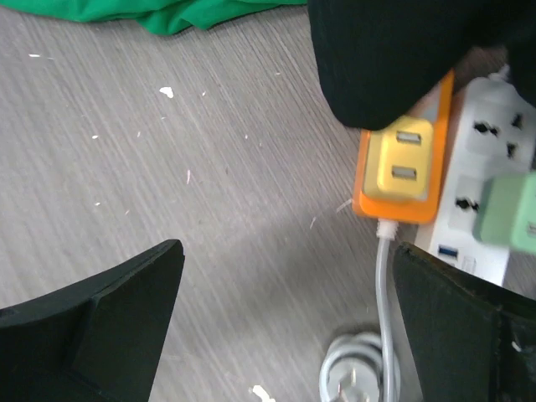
The correct sideways move for the gripper to avoid the orange socket strip is to the left.
In image coordinates, the yellow plug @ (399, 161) lies on the following side of the gripper: right.
